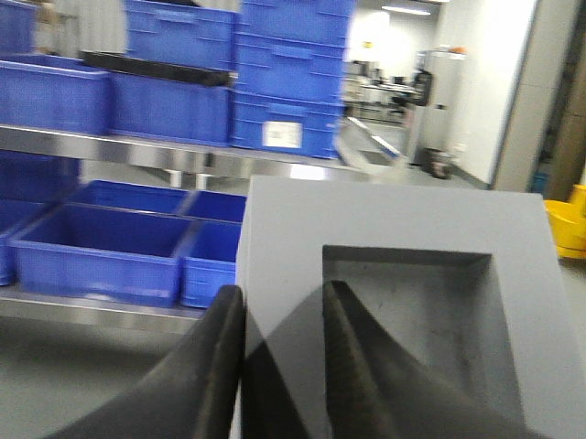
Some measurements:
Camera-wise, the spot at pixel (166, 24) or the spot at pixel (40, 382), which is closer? The spot at pixel (166, 24).
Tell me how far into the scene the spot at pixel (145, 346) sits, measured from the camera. 5.8 ft.
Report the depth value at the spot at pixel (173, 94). 4.1 ft.
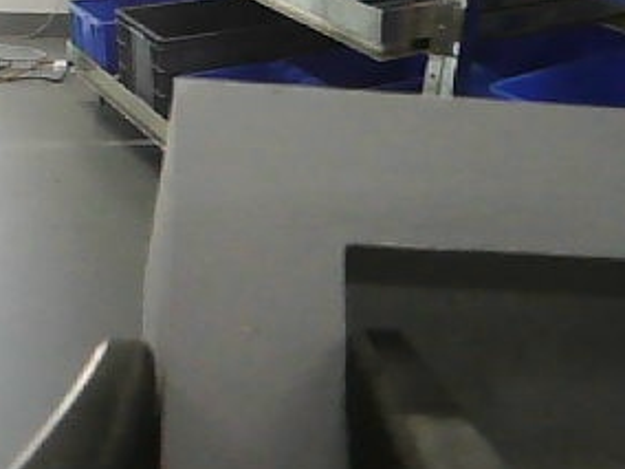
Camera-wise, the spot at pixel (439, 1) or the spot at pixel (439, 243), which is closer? The spot at pixel (439, 243).
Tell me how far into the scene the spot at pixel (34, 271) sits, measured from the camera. 8.5 ft.
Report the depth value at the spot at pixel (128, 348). 0.4 ft.
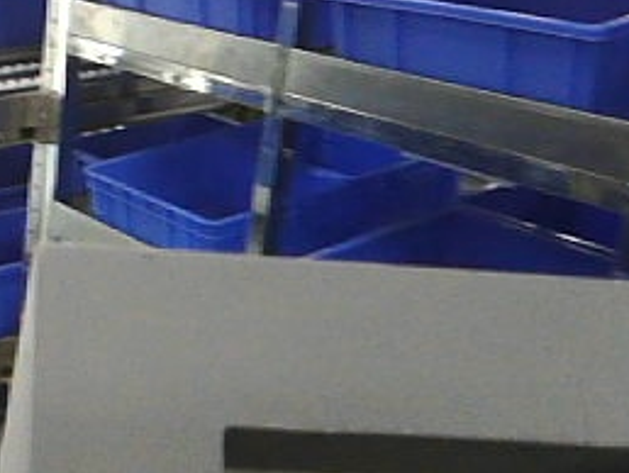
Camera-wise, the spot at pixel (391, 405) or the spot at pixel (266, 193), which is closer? The spot at pixel (391, 405).
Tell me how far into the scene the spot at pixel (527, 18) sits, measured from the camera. 5.0 ft.
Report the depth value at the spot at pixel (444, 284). 0.5 ft.
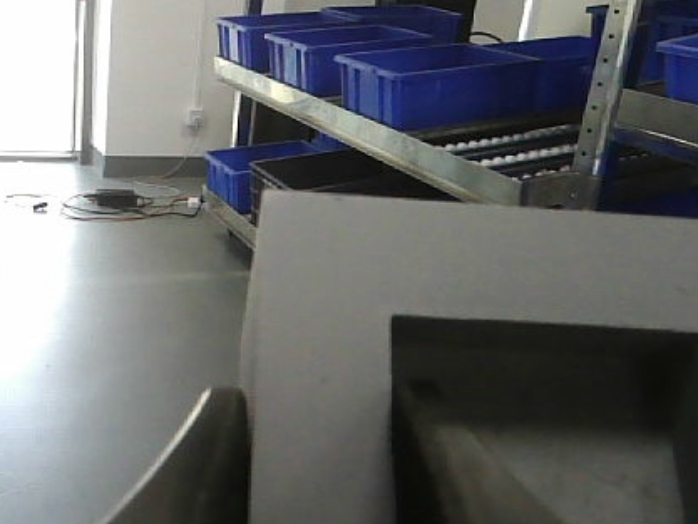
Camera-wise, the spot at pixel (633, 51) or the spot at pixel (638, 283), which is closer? The spot at pixel (638, 283).
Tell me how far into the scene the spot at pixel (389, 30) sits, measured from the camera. 9.4 ft.
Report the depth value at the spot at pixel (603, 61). 5.6 ft.
